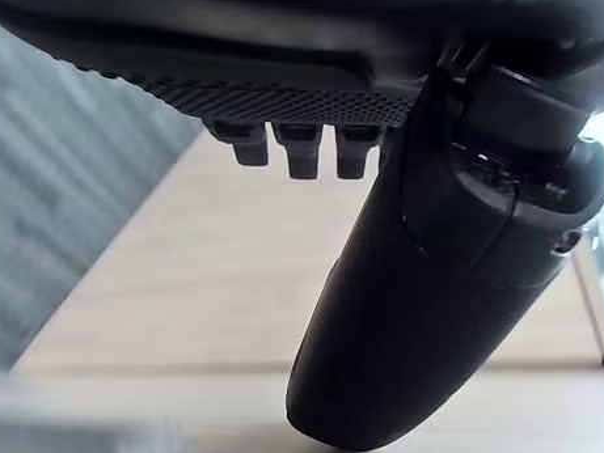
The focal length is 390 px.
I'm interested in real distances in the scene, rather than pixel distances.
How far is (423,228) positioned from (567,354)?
339mm

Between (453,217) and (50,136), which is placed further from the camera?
(50,136)

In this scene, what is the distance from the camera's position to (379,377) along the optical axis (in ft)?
0.406

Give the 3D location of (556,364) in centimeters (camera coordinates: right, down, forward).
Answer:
(22.1, 12.1, 31.0)

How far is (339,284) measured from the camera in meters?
0.117

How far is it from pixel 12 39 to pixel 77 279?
434 mm

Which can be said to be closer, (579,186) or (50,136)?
(579,186)

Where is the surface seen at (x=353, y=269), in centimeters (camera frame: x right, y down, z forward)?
(1.3, 1.1, 10.4)

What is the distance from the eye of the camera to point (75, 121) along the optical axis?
2.811 ft

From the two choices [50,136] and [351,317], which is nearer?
[351,317]

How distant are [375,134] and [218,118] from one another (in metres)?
0.042

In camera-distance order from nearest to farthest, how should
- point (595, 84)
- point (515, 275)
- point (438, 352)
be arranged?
point (595, 84) < point (515, 275) < point (438, 352)

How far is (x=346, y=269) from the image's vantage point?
0.109 m

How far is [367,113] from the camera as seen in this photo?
0.244 feet

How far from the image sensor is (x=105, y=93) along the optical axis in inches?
36.68

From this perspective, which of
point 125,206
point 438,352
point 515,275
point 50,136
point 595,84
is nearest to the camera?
point 595,84

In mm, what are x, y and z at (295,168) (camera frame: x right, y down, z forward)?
(-2, -22, 152)

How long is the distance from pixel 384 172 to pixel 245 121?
0.030 meters

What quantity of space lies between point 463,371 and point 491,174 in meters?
0.076

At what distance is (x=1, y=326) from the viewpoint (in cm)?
68.5

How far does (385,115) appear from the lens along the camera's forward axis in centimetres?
7.6

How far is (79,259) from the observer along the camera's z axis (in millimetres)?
818
